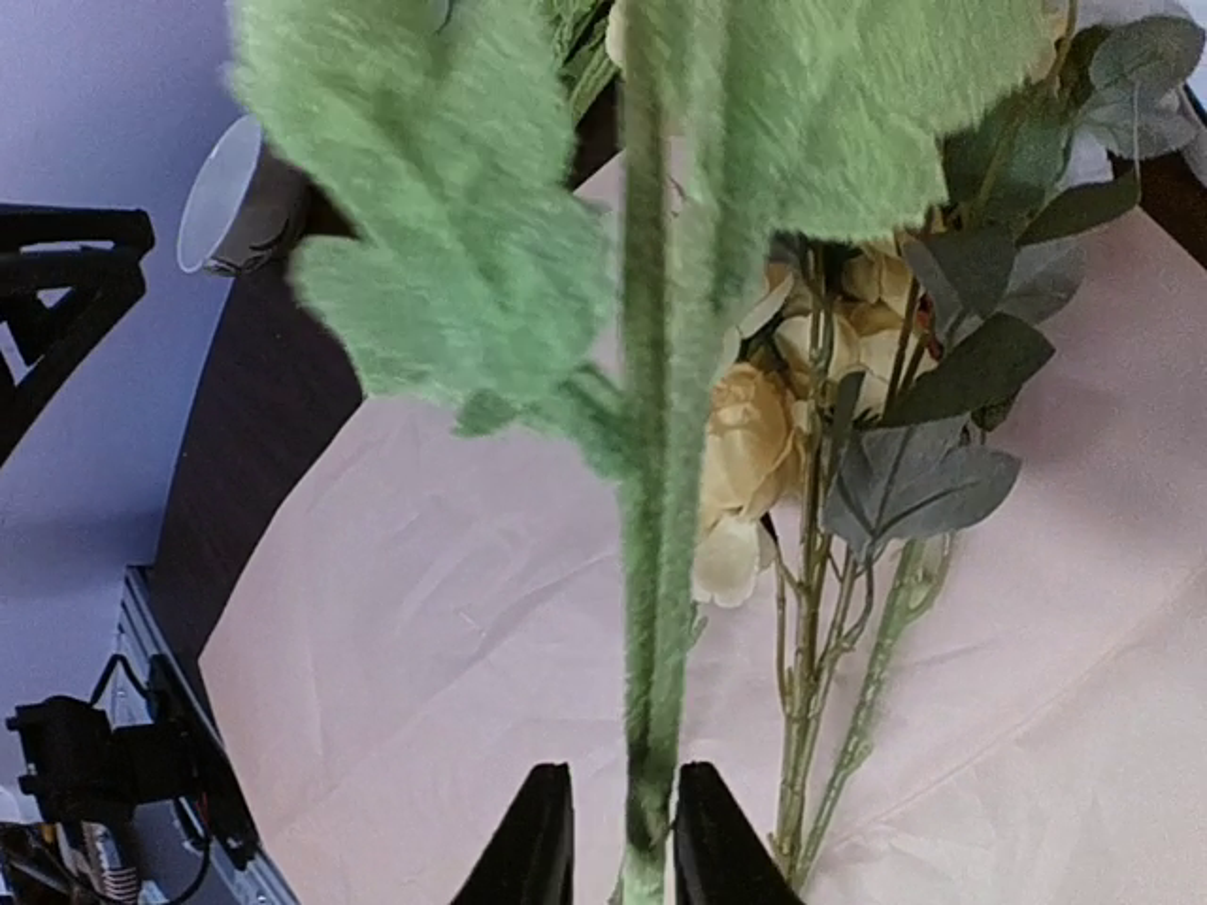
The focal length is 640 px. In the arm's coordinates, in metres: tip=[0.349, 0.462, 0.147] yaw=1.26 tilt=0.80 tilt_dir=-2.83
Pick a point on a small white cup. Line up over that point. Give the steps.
Small white cup: at (246, 208)
Where the gripper would land: (803, 685)
Gap right in the image ≈ -0.289 m
Gap up in the image ≈ 0.252 m
Image right, in the arm's axes = (cos(yaw), sin(yaw)) = (cos(1.26), sin(1.26)) = (0.306, 0.952)
Image up, in the arm's axes = (-sin(yaw), cos(yaw)) = (-0.952, 0.306)
Move = gap right · image right + gap up · image up = -0.289 · (0.306, 0.952) + 0.252 · (-0.952, 0.306) = (-0.328, -0.198) m
New position = tip + move = (0.349, 0.462) + (-0.328, -0.198) = (0.021, 0.264) m
Length of the move = √((-0.328)² + (-0.198)²) = 0.383 m
Lined up already (within 0.02 m)? 0.383 ≥ 0.02, so no
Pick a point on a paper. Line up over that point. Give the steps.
Paper: at (412, 649)
Where the gripper would land: (803, 685)
Gap right in the image ≈ -0.184 m
Gap up in the image ≈ 0.002 m
Image right, in the arm's axes = (cos(yaw), sin(yaw)) = (cos(1.26), sin(1.26)) = (0.306, 0.952)
Image up, in the arm's axes = (-sin(yaw), cos(yaw)) = (-0.952, 0.306)
Move = gap right · image right + gap up · image up = -0.184 · (0.306, 0.952) + 0.002 · (-0.952, 0.306) = (-0.058, -0.175) m
New position = tip + move = (0.349, 0.462) + (-0.058, -0.175) = (0.291, 0.287) m
Length of the move = √((-0.058)² + (-0.175)²) = 0.184 m
Lined up already (within 0.02 m)? 0.184 ≥ 0.02, so no
